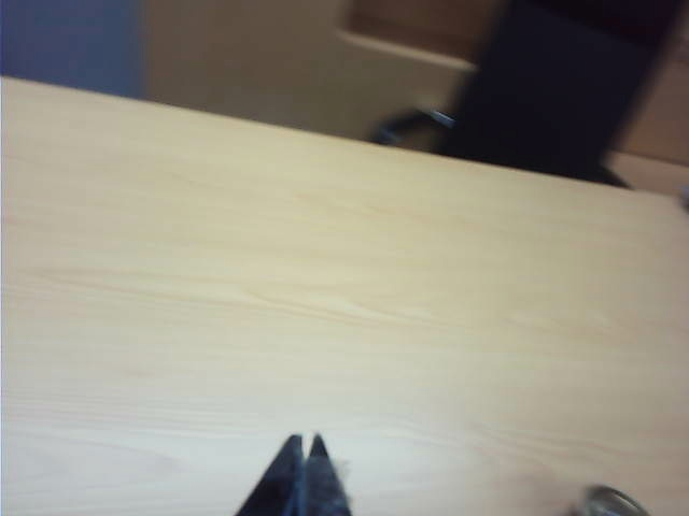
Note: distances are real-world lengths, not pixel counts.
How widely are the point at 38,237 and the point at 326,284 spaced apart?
11.80 inches

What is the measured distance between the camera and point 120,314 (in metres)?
0.449

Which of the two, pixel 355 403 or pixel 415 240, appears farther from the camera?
pixel 415 240

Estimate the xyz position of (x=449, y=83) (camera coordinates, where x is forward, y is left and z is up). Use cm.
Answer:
(154.9, -30.3, 55.7)

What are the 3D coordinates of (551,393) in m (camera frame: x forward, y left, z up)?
(0.503, -0.203, -0.138)

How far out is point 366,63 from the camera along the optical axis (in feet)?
4.900

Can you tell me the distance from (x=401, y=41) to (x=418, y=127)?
0.308 meters

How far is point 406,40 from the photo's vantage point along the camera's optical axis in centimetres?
169.3

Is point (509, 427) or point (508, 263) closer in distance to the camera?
point (509, 427)

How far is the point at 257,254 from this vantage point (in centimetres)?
56.7

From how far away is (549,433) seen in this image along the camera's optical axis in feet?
1.508

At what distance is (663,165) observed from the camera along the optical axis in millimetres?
1901

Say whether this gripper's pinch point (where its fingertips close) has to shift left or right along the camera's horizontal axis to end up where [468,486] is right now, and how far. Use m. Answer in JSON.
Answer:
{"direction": "right", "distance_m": 0.102}

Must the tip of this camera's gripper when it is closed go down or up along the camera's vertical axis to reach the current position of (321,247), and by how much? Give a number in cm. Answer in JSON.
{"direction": "up", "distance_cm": 5.2}

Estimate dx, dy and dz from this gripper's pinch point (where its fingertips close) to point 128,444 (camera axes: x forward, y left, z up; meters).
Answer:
(0.262, 0.154, -0.097)

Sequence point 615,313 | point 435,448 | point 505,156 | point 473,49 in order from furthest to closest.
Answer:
1. point 473,49
2. point 505,156
3. point 615,313
4. point 435,448

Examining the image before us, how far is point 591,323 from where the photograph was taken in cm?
62.1

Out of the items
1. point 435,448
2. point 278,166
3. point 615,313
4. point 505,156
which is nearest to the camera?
point 435,448

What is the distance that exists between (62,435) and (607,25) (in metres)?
1.406

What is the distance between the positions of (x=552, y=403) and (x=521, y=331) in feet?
0.330

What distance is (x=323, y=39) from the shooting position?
1.441m

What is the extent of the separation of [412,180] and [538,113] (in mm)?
737

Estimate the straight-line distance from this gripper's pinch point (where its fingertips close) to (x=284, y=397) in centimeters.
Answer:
34.0

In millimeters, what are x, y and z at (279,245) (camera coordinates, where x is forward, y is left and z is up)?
(588, 90, 17)

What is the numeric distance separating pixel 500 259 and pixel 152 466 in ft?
1.670

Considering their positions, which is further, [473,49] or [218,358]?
[473,49]

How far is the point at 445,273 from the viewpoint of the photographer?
0.628 m
